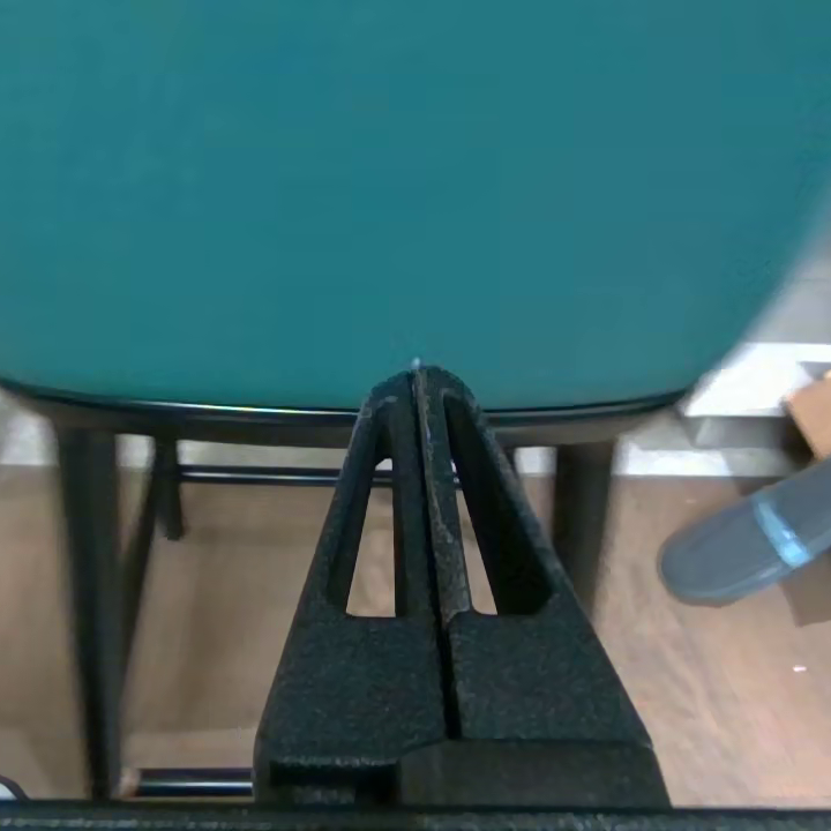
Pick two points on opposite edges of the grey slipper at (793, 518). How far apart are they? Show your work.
Real size ≈ 9.9 cm
Edges: (775, 483), (813, 557)
Size in pixels = √((813 − 775)² + (557 − 483)²) = 83 px
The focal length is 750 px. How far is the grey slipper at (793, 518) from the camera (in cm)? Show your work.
Distance from the camera = focal length × real size ÷ size in pixels = 750 × 9.9 ÷ 83 = 89.5 cm
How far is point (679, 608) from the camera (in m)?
0.910
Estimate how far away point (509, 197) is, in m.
0.215
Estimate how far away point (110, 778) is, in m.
0.585
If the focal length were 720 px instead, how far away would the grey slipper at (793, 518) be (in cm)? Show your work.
Distance from the camera = focal length × real size ÷ size in pixels = 720 × 9.9 ÷ 83 = 85.9 cm
